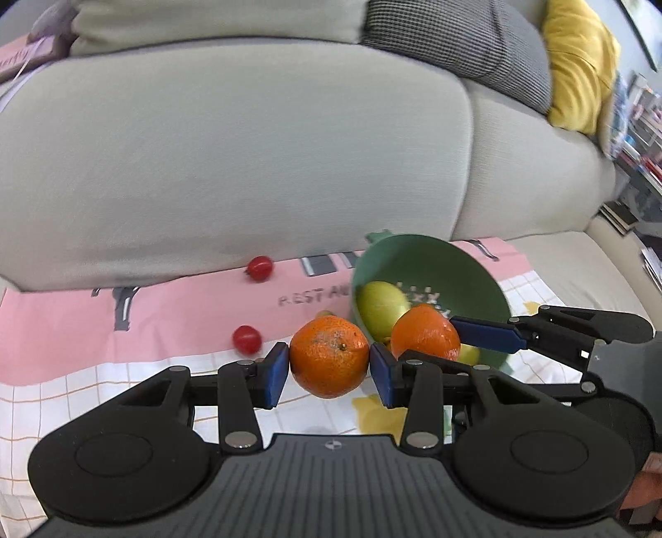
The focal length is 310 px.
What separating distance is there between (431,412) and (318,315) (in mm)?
269

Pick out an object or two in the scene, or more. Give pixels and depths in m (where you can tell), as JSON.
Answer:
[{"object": "green bowl", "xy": [475, 269], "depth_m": 0.350}, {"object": "grey checked pillow", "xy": [475, 37], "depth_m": 0.335}, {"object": "yellow-green fruit", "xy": [382, 308], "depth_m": 0.303}, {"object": "yellow pillow", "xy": [579, 66]}, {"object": "beige sofa back cushion", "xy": [232, 165], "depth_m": 0.303}]

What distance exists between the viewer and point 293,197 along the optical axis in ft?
1.159

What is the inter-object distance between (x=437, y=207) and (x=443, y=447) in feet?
1.472

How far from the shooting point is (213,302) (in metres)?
0.323

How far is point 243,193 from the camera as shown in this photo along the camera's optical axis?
0.324 metres

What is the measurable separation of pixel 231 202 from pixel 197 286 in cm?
10.4

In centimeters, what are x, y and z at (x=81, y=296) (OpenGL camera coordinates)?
(-30.9, -2.4, -27.3)

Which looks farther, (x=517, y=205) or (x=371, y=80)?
(x=517, y=205)

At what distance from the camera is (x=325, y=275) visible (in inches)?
15.12

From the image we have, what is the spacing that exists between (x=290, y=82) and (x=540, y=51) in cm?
53.7

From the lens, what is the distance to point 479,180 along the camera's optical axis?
47.2 centimetres

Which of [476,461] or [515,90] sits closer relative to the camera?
[476,461]

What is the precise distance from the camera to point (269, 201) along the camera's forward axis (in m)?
0.343

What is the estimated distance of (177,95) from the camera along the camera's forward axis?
244 mm

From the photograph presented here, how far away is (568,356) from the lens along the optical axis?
127mm

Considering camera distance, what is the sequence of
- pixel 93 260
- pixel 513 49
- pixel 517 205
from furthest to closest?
pixel 517 205
pixel 513 49
pixel 93 260

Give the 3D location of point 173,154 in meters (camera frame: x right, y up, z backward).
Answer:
(-0.173, 0.127, -0.269)
